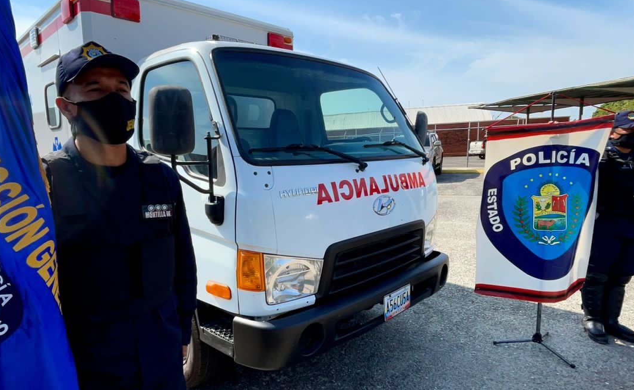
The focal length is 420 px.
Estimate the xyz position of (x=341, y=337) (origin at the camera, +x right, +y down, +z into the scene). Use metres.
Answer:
(0.14, 0.84, 2.45)

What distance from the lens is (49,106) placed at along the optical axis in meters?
4.09

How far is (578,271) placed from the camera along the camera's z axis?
319cm

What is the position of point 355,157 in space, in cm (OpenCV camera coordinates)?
(26, -25, 277)

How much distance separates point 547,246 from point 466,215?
5516 mm

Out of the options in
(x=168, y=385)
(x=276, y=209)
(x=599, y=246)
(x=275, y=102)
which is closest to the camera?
(x=168, y=385)

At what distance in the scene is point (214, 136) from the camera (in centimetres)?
236

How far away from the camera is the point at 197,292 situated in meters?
2.51

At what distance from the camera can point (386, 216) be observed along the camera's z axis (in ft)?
8.73

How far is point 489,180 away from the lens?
337 centimetres

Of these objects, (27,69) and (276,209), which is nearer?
(276,209)

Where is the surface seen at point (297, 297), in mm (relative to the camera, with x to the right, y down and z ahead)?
(-106, 563, 2301)

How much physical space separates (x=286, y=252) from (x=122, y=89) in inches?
43.6

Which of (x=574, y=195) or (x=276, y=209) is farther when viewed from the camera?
(x=574, y=195)

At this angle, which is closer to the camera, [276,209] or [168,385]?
[168,385]

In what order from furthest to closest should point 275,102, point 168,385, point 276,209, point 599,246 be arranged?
point 599,246 → point 275,102 → point 276,209 → point 168,385

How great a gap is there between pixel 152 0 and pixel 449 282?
410 centimetres

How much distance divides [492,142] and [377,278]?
5.08 feet

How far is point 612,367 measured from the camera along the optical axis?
3024 millimetres

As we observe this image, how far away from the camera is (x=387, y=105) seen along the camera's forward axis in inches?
138

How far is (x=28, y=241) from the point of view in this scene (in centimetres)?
122

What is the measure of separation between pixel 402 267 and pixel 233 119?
1.49 metres

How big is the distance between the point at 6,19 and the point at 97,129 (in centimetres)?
41
